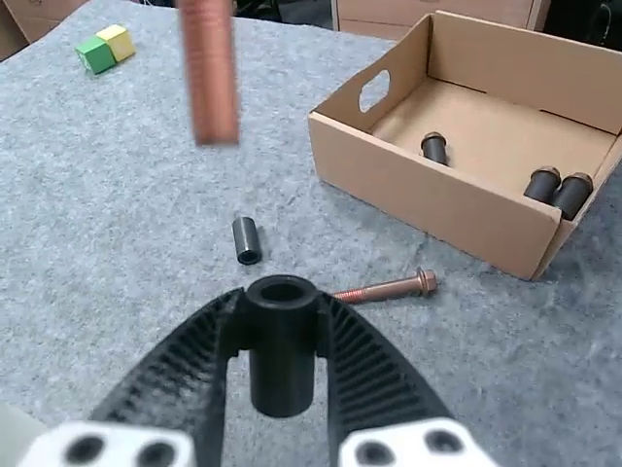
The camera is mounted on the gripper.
Input: Of the loose bolt located at (385, 287) or the black sleeve located at (283, 349), which one would someone be wrong to call the one on the left in this photo?
Output: The loose bolt
Input: A box must be placed so both the loose sleeve located at (247, 239) and the loose bolt located at (385, 287) are to its left in the image. Which one should it sit just beside, the loose bolt located at (385, 287) or the loose sleeve located at (247, 239)?
Output: The loose bolt
Input: For the black sleeve located at (283, 349) and the loose sleeve located at (247, 239) to be equally far from the camera by moving only the black sleeve located at (283, 349), should the black sleeve located at (283, 349) go away from the camera or toward the camera?
Output: Away from the camera
Input: If the camera moved only as far as the loose bolt located at (385, 287) is away, would it still fall short of the black sleeve located at (283, 349)?
Output: No
